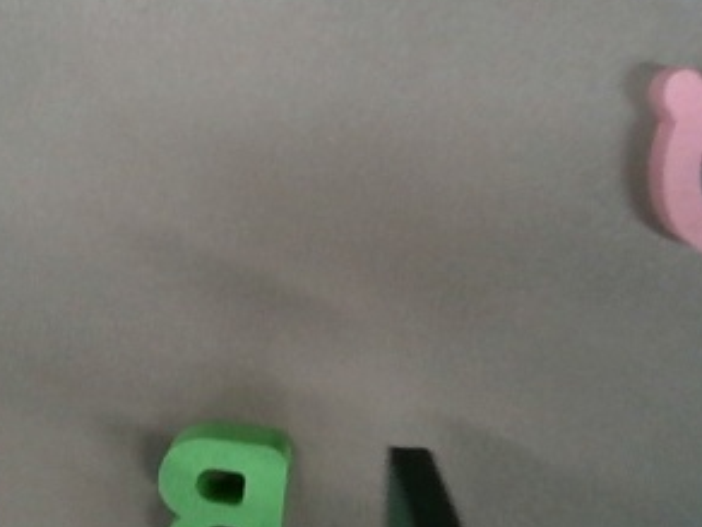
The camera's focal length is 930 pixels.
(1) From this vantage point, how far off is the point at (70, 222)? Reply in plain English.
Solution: The camera depth at the point at (70, 222) is 7.2 in.
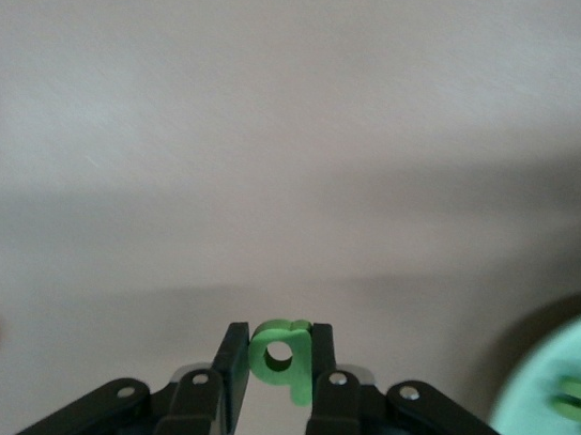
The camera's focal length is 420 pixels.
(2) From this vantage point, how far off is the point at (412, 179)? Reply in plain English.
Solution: The camera depth at the point at (412, 179) is 9.3 in.
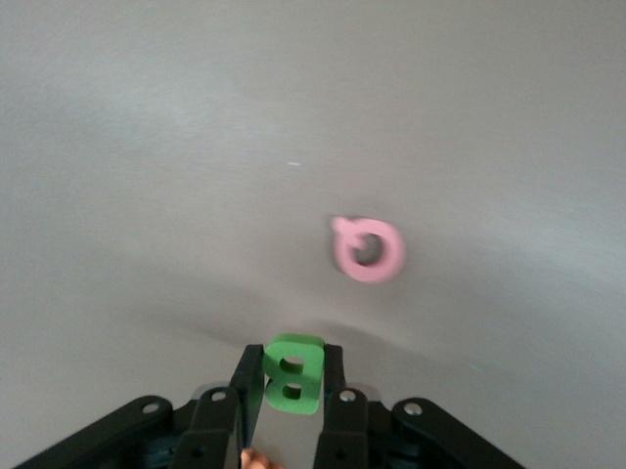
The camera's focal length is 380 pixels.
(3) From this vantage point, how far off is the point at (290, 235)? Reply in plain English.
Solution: The camera depth at the point at (290, 235) is 8.0 in.
